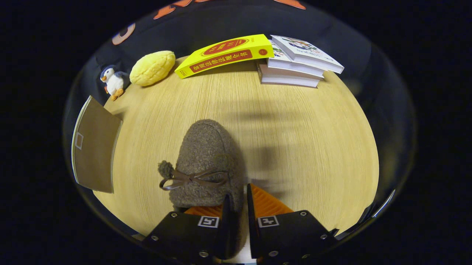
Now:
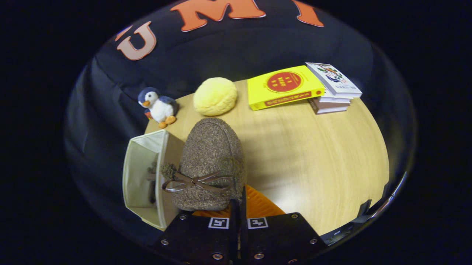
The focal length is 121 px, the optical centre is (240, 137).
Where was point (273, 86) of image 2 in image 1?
[209, 51]
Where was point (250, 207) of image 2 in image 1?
on the gripper
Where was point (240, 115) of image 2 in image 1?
[168, 85]
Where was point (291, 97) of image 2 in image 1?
[221, 58]
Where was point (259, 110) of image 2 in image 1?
[186, 78]
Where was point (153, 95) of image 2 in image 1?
[110, 71]
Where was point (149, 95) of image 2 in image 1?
[108, 71]
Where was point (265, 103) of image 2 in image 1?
[191, 68]
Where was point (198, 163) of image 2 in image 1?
moved
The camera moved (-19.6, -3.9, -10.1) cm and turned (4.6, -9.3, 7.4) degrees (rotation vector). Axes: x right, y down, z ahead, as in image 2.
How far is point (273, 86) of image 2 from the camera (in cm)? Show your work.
In image 1: (209, 51)
Lens distortion: too large to triangulate
Depth by eye ~ 38.8 cm
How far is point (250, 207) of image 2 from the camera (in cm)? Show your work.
In image 1: it moves with the camera, so can't triangulate
Depth by eye ~ 9.2 cm
